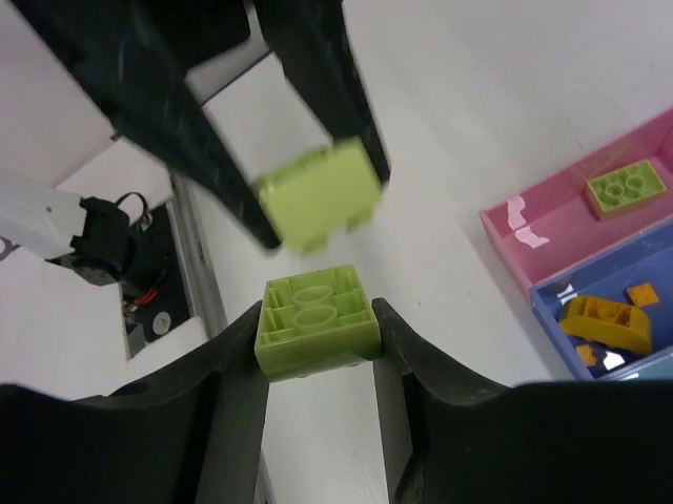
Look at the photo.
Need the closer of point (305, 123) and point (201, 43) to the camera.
Point (201, 43).
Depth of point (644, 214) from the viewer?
About 34.8 centimeters.
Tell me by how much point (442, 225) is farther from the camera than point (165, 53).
About 32.8 centimeters.
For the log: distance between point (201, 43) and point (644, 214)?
About 37.0 centimeters.
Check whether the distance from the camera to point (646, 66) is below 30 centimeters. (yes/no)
No.
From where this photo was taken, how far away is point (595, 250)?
About 35.4 centimeters.
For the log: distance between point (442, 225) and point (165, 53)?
About 36.0 centimeters.
